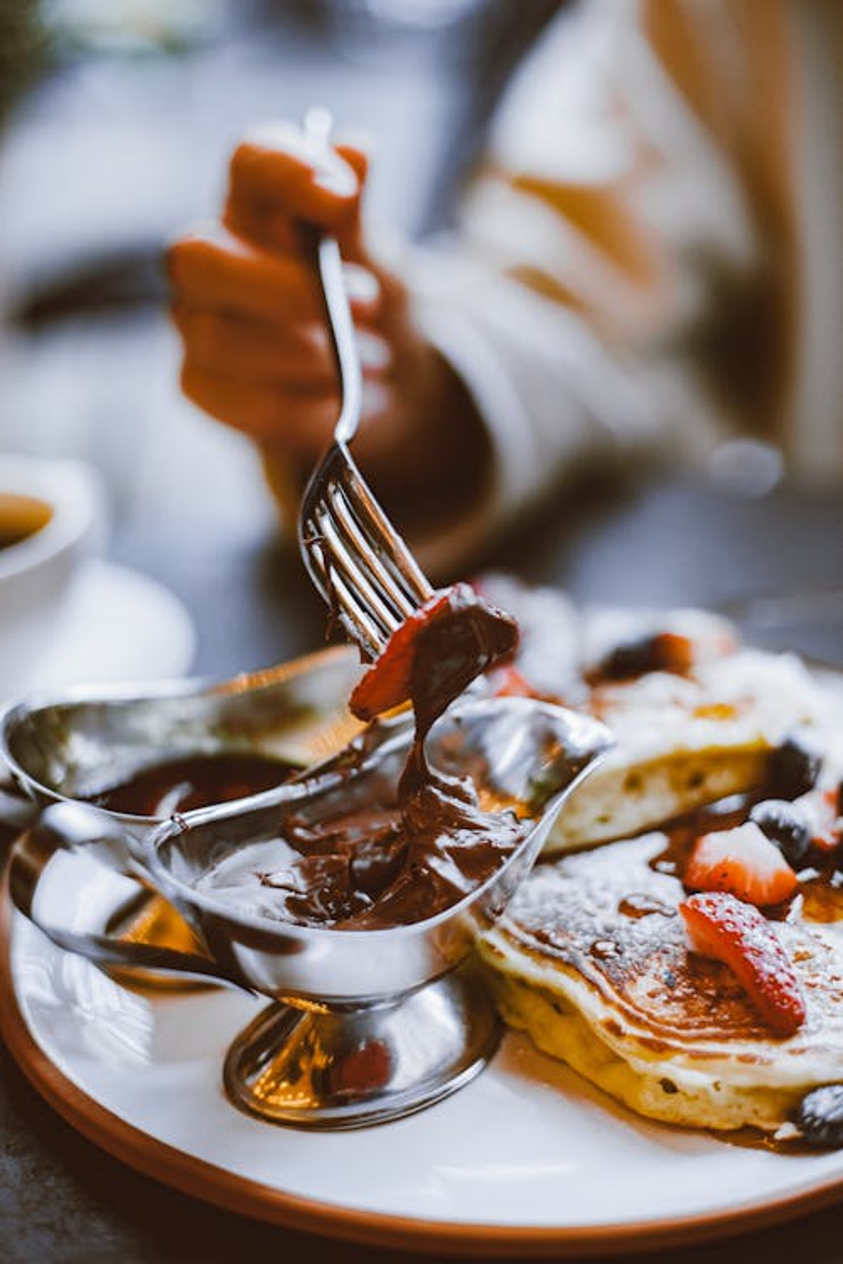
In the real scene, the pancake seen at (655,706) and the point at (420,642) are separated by 12 centimetres, point to point.
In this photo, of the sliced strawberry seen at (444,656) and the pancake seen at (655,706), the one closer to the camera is the sliced strawberry.
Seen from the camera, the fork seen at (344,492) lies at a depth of 46 centimetres.
